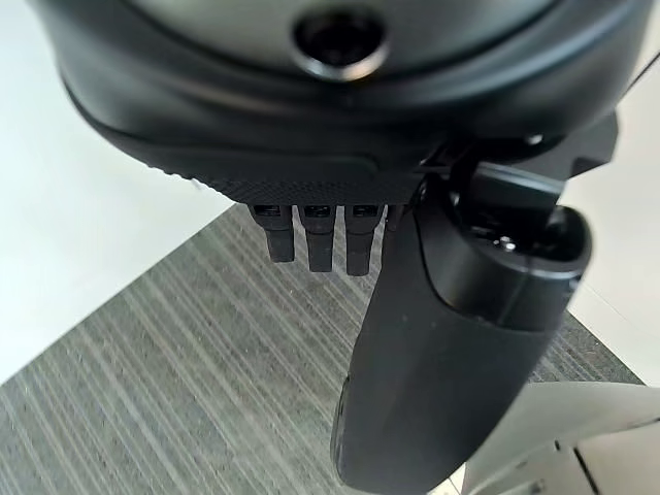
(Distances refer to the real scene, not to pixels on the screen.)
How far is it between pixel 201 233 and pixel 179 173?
625 millimetres

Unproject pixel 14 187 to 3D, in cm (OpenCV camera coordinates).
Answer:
(-39.0, -8.6, 36.1)

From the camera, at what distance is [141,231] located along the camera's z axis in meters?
0.542

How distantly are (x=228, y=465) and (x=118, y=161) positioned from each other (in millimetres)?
507

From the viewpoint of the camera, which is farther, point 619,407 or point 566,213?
point 619,407

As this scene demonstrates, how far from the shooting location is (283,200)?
89 millimetres

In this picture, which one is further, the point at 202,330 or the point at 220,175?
the point at 202,330

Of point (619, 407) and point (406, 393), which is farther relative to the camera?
point (619, 407)

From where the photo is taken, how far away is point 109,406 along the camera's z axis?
562mm

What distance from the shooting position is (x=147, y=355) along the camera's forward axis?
23.06 inches

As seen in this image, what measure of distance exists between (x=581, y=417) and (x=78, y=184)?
1.810 ft

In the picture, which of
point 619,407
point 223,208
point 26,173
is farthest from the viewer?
point 223,208

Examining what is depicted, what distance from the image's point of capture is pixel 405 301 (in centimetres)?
6.5

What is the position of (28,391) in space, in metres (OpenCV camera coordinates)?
(-0.594, 0.246, 0.572)

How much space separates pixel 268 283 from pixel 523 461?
0.534m

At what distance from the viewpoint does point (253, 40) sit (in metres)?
0.043

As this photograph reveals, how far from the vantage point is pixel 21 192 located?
14.54 inches

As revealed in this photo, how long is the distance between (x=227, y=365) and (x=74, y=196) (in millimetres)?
353

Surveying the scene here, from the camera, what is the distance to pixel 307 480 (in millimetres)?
518

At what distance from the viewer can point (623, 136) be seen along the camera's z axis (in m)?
0.296

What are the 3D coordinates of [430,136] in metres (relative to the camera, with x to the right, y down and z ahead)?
(0.014, -0.021, 0.052)

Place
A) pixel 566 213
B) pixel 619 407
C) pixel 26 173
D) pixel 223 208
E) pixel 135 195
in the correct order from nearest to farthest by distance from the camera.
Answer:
pixel 566 213, pixel 619 407, pixel 26 173, pixel 135 195, pixel 223 208

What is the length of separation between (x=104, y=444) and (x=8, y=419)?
20.2 centimetres
